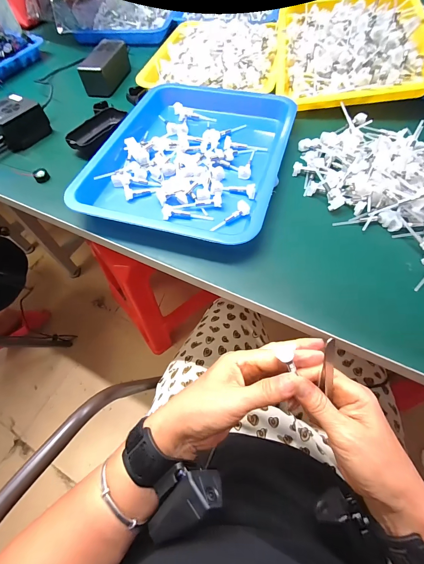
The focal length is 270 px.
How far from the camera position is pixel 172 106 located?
0.490 m

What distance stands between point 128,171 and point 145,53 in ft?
1.461

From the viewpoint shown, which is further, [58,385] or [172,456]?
[58,385]

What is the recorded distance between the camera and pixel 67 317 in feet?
3.699

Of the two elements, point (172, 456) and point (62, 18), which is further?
point (62, 18)

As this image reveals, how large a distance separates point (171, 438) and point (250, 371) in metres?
0.089

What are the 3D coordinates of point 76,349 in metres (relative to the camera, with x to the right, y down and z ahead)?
(-0.525, 0.263, 1.057)

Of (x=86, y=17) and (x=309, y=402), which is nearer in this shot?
(x=309, y=402)

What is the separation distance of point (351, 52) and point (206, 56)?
25.5cm

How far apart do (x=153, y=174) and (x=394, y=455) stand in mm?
421

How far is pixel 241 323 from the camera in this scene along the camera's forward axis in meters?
0.560

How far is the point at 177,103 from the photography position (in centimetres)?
49.1

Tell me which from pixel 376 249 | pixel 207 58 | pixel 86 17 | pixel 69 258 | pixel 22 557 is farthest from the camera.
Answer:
pixel 69 258

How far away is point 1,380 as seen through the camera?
40.79 inches

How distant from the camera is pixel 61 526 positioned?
0.228 metres

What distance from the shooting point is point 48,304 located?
1.156m

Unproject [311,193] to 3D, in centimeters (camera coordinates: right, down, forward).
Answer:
(13.7, -12.3, 37.6)

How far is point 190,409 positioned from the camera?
23.2cm

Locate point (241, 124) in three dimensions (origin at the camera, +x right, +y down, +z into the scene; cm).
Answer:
(5.0, -27.0, 46.8)

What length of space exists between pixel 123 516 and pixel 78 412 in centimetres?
19.0

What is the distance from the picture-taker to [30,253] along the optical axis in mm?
1336

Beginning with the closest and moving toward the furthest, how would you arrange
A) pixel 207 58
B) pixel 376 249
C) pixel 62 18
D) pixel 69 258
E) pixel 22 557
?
pixel 22 557
pixel 376 249
pixel 207 58
pixel 62 18
pixel 69 258

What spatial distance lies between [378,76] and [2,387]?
55.85 inches
